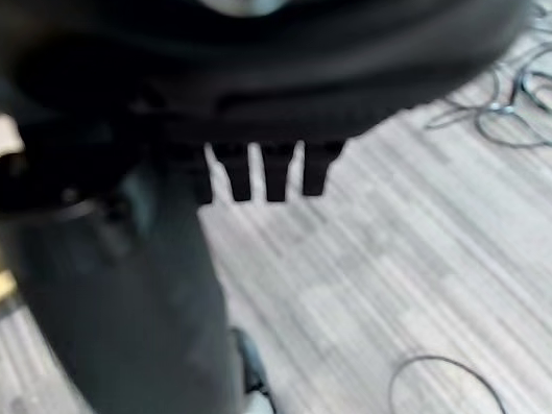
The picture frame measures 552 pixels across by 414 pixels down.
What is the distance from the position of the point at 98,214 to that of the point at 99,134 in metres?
0.020

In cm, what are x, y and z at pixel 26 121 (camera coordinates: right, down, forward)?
(-5.5, -1.9, 6.9)

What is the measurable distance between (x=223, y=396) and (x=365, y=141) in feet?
2.279

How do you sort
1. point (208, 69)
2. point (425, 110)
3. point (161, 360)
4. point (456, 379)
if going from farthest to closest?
point (425, 110)
point (456, 379)
point (161, 360)
point (208, 69)

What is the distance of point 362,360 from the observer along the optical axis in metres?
0.566

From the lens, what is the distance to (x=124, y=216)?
0.209 feet

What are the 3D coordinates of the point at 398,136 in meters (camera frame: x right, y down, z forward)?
(0.287, -0.167, 0.726)

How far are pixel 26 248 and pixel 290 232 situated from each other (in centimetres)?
60.1

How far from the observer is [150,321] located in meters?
0.074

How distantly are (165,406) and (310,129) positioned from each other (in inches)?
3.35

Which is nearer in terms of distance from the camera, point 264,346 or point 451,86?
point 451,86

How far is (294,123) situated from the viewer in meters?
0.067

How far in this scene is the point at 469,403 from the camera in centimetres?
53.5

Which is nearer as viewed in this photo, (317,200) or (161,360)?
(161,360)

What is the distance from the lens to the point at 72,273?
62mm

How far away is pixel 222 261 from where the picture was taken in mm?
640

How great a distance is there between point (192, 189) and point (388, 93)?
0.174ft

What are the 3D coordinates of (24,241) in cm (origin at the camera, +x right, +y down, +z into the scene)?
(-4.9, 0.7, 6.1)

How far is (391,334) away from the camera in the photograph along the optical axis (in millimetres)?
579

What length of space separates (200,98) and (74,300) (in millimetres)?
49

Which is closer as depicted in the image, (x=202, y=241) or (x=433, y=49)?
(x=433, y=49)

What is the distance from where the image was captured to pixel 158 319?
7.5 cm

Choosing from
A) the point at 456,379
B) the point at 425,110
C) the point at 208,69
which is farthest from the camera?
the point at 425,110
